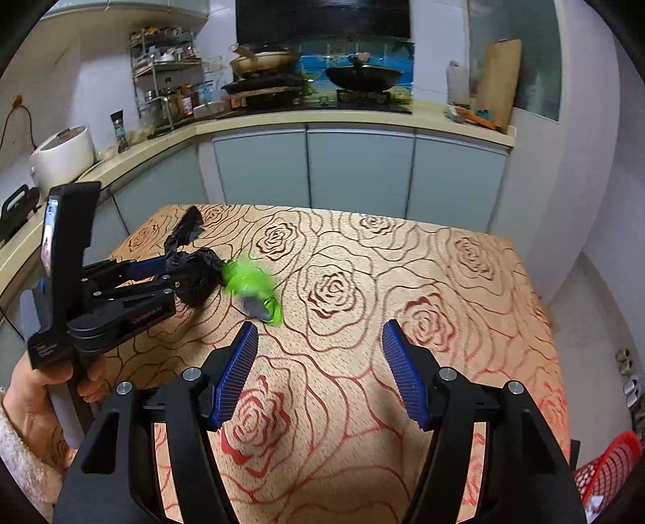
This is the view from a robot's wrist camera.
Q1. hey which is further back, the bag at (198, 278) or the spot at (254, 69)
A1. The spot at (254, 69) is the more distant one.

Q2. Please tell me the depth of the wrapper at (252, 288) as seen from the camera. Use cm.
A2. The camera is 21.0 centimetres from the wrapper at (252, 288).

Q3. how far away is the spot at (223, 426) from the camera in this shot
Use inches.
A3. Close to 5.8 inches.

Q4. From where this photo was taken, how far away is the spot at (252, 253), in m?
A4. 0.302 metres or so.

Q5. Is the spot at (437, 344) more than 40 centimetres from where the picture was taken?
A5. nope

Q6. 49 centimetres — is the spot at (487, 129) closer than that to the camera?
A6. nope

